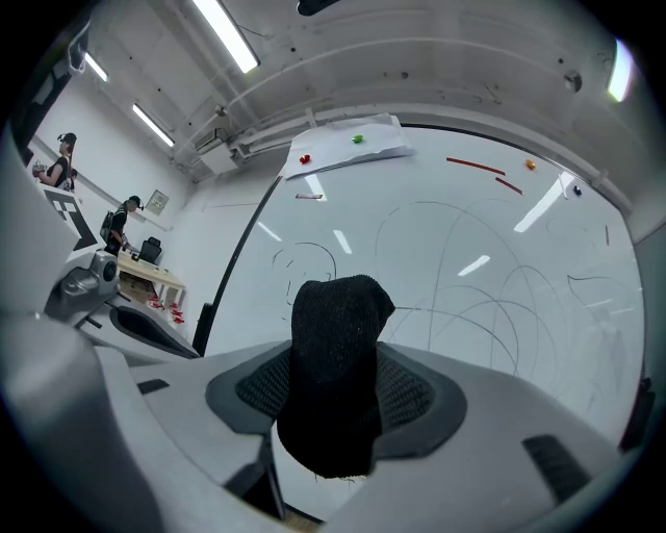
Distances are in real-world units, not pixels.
Determine the distance from the point at <302, 234> to the point at <412, 211>. A rough figure will do. Don't use digits.
Nineteen centimetres

What's the distance from my viewpoint to the point at <399, 365>? A rough figure will do. Don't use digits.
Six centimetres

need distance the point at <215, 276> to the point at <399, 365>
A rough figure will do. Don't use digits.
Two hundred seven centimetres

How much further away from here is the point at <301, 165> than the point at <425, 286>? A rough figure will do. Don't use digits.
Seventeen centimetres

